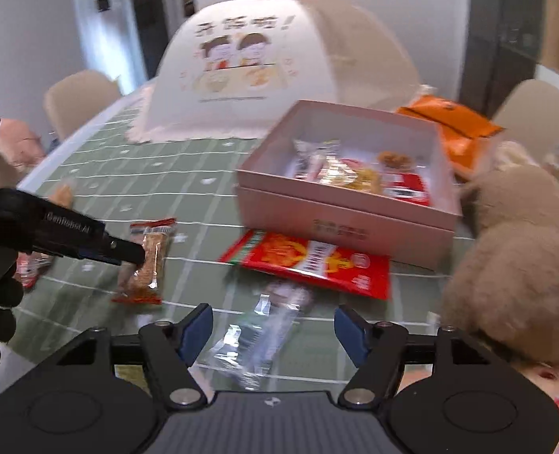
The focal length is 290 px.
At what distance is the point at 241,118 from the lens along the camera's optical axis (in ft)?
1.496

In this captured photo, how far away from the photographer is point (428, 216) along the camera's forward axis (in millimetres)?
215

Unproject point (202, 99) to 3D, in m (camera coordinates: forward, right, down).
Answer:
(0.463, -0.130, -0.220)

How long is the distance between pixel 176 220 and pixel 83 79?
1.131 m

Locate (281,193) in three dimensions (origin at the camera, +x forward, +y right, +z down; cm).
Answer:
(25.4, 0.2, -2.9)

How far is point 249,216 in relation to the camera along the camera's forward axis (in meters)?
0.286

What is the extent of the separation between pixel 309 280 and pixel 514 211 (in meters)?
0.187

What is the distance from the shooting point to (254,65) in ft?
1.434

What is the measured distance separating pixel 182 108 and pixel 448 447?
0.543 meters

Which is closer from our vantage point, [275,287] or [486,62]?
[275,287]

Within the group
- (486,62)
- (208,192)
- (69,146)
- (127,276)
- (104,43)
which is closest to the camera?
(127,276)

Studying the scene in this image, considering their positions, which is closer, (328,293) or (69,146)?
(328,293)

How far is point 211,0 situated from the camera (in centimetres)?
152.7

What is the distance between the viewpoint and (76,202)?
1.196ft

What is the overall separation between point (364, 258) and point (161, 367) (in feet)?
0.714

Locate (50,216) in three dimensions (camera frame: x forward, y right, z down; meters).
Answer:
(0.140, -0.138, -0.008)

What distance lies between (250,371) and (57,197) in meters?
0.348

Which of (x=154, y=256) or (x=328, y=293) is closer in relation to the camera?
(x=328, y=293)

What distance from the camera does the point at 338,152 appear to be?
0.390 m

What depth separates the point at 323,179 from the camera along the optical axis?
29.3 cm

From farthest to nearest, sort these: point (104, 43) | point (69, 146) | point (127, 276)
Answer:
point (104, 43)
point (69, 146)
point (127, 276)

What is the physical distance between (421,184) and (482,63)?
5.373ft

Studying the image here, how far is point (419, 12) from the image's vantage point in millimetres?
1359
